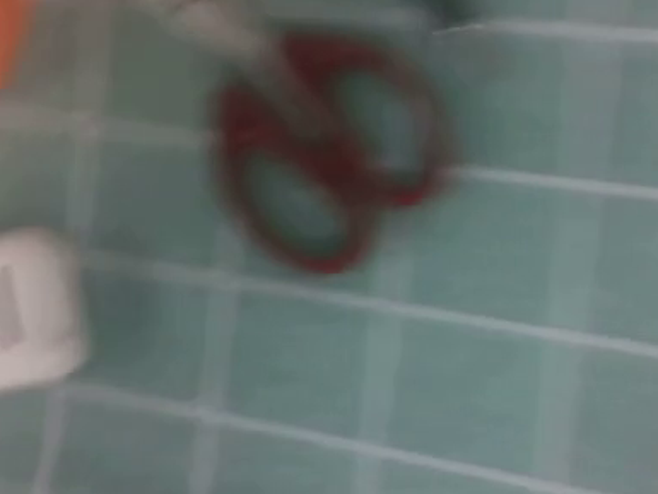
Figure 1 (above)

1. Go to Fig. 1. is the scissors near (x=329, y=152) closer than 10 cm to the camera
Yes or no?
No
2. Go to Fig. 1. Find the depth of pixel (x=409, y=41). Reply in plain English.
The camera sees pixel (x=409, y=41) at a depth of 29.3 cm.
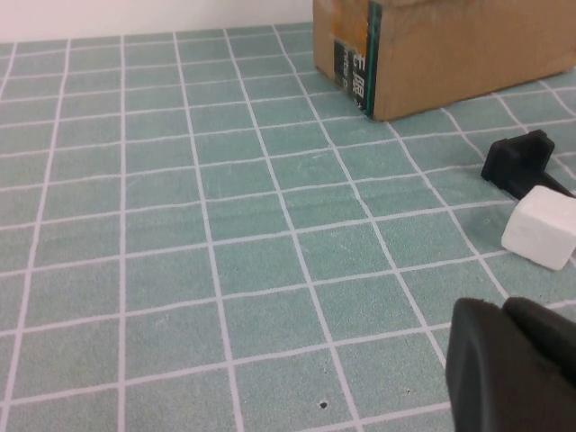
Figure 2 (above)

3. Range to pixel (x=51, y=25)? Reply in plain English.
The distance between the lens and pixel (x=51, y=25) is 50.8 cm.
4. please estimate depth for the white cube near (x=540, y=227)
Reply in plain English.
From the look of it, the white cube near (x=540, y=227) is 28.6 cm from the camera.
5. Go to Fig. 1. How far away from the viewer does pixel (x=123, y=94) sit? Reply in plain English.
Along the camera's viewing axis, pixel (x=123, y=94) is 31.4 cm out.
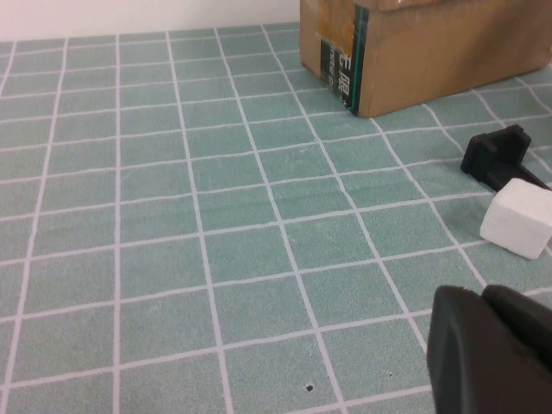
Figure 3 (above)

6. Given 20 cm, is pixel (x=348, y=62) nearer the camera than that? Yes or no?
No
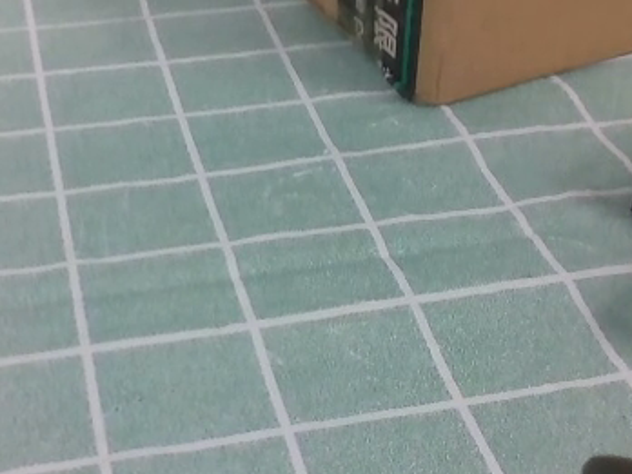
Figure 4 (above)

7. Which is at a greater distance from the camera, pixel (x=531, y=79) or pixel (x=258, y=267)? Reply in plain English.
Of pixel (x=531, y=79) and pixel (x=258, y=267), the one with the larger depth is pixel (x=531, y=79).
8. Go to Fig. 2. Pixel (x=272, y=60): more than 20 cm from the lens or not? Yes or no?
Yes
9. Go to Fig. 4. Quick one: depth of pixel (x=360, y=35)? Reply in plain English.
The depth at pixel (x=360, y=35) is 43.9 cm.
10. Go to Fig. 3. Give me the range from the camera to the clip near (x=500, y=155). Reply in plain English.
The clip near (x=500, y=155) appears at a camera distance of 34.7 cm.
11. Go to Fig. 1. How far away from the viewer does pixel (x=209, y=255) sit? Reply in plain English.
In camera coordinates, pixel (x=209, y=255) has a depth of 30.4 cm.
